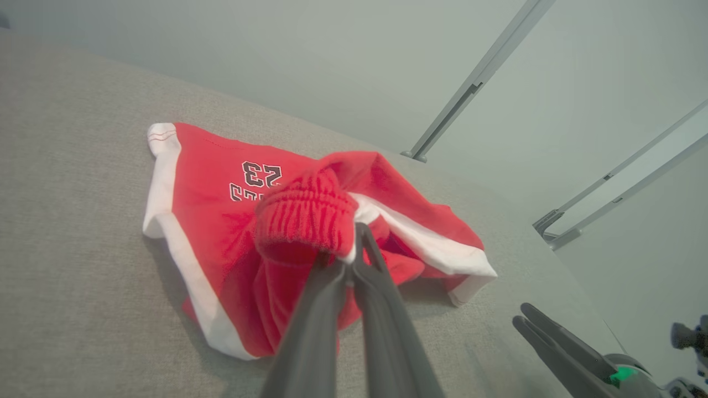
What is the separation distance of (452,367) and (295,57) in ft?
2.051

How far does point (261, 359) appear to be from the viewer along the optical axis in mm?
161

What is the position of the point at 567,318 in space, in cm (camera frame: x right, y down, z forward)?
(30.4, 15.4, 37.6)

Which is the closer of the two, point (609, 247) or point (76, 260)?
point (76, 260)

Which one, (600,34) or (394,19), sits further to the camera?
(600,34)

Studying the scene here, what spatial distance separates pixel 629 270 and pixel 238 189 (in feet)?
4.774

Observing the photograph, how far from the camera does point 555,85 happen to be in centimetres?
76.6

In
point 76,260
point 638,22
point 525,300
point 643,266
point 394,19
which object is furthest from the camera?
point 643,266

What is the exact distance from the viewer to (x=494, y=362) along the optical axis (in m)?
0.250

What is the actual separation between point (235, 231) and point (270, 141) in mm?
159

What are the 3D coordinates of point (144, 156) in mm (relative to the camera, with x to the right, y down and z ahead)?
(-166, -42, 210)

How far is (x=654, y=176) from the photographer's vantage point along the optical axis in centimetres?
102.3

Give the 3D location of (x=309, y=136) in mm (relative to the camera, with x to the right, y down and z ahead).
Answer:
(-59, -100, 366)

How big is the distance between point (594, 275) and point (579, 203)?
349 mm

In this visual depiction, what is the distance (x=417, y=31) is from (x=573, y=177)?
3.265 feet

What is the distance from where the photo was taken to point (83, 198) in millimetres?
166

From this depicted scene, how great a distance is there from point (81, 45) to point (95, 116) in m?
0.469

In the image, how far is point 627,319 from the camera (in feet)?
3.278

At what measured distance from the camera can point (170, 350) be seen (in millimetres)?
141

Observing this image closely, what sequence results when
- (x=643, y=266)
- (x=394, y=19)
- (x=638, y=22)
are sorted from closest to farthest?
1. (x=394, y=19)
2. (x=638, y=22)
3. (x=643, y=266)

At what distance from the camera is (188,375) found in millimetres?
139

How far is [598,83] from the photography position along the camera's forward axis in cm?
78.6

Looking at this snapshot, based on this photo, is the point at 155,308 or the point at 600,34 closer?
the point at 155,308
